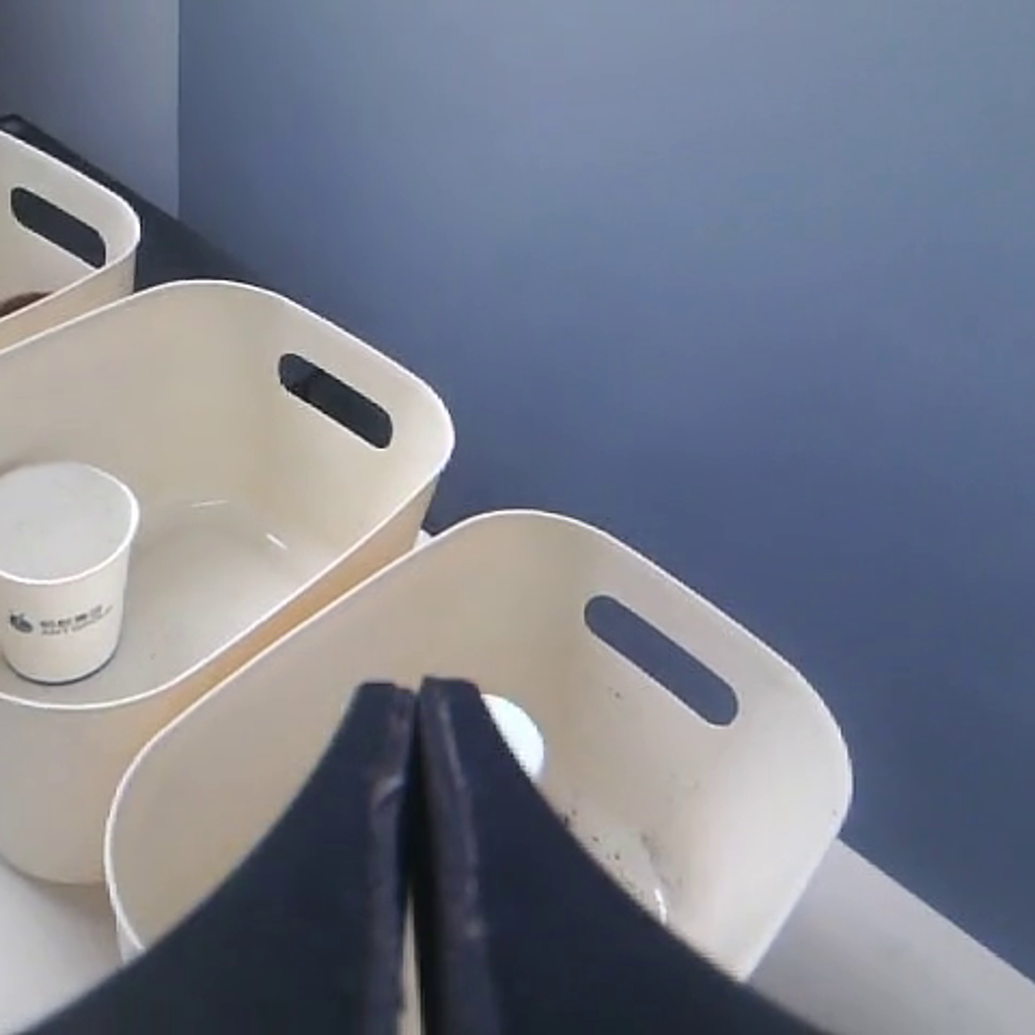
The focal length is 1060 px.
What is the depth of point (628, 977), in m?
0.065
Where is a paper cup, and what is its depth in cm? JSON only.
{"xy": [52, 568], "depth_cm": 47.6}
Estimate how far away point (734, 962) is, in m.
0.332
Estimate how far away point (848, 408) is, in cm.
73.0
